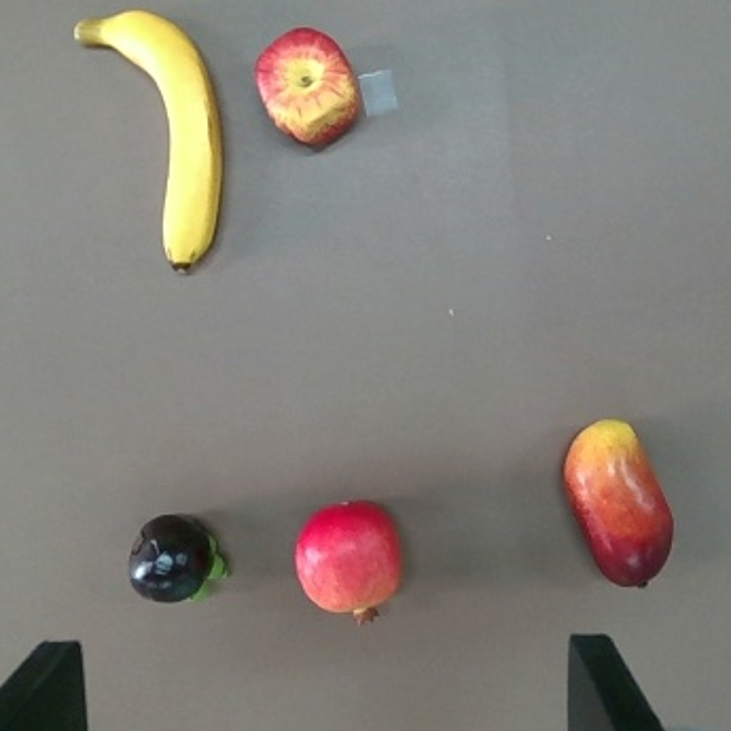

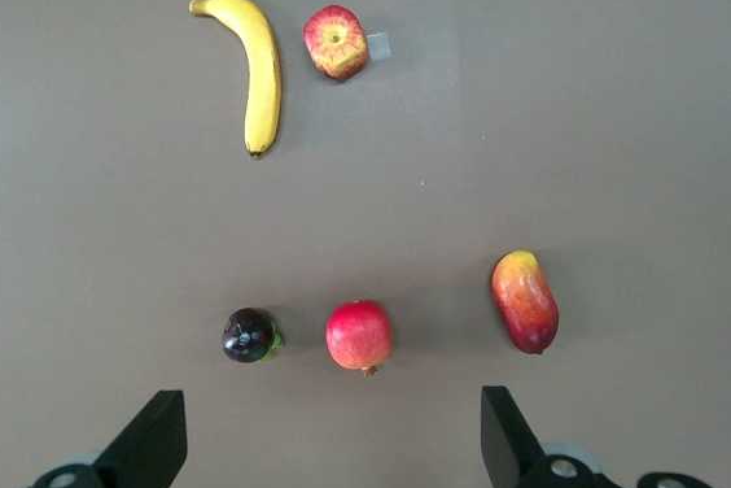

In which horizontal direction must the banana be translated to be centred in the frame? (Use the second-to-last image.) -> right
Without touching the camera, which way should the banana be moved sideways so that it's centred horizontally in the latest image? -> right
